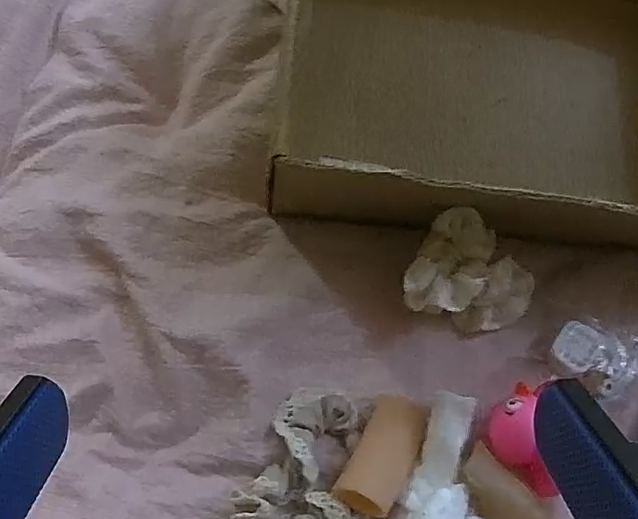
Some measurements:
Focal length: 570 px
Give the 3D distance separating the spot at (132, 84) and the spot at (583, 361). Round it.
Answer: about 28 cm
Find the real distance, not the image one, between the spot at (31, 450) and the spot at (325, 61). Round it.
Answer: about 26 cm
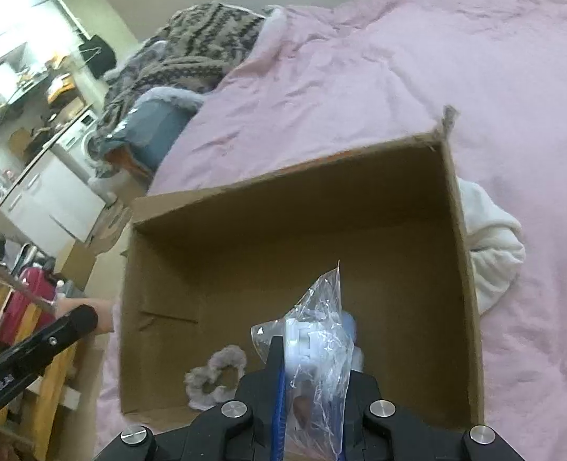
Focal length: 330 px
Give the 3D distance separating the spot at (462, 447) and the spot at (222, 135). Round it.
Answer: about 66 cm
Find the real distance, not the image one, between the spot at (107, 31) and the spot at (216, 86). Round it.
Answer: about 299 cm
